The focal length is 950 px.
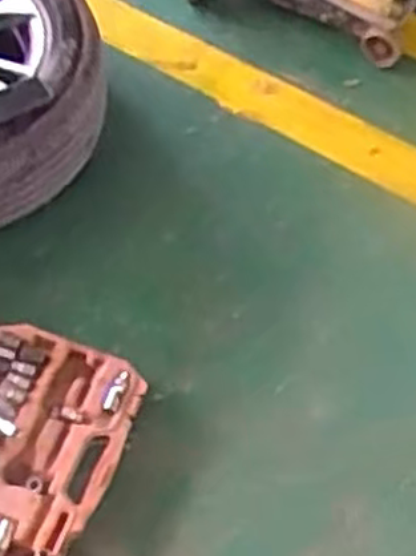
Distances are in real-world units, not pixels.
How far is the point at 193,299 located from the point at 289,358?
187mm

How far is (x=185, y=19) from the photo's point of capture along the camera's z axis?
6.234 ft

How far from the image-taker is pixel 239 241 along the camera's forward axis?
163.8 centimetres

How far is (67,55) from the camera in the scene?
160.5 cm

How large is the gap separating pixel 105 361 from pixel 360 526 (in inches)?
18.65

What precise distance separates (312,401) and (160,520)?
316 mm

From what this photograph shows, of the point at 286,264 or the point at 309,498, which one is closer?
the point at 309,498

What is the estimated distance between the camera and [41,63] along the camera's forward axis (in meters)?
1.591

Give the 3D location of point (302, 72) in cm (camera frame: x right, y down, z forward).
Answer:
(17.9, -39.0, 184.7)

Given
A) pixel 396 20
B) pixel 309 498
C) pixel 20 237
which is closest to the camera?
pixel 309 498

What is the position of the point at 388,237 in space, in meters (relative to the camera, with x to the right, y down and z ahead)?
(0.316, -0.070, 1.687)

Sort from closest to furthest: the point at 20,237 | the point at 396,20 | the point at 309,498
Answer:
the point at 309,498 < the point at 20,237 < the point at 396,20

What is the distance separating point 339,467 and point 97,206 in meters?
0.592

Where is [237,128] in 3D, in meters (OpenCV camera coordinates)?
(0.053, -0.274, 1.774)

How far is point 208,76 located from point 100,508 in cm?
88.0

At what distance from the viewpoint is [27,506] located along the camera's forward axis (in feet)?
4.539

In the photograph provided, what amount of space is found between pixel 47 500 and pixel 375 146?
0.892m

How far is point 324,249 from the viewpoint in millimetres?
1643

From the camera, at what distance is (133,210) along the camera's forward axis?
1622 mm

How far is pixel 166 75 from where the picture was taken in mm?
1842

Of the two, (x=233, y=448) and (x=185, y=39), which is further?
(x=185, y=39)

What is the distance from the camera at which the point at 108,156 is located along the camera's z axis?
5.329 feet

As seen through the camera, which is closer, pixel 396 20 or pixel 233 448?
pixel 233 448
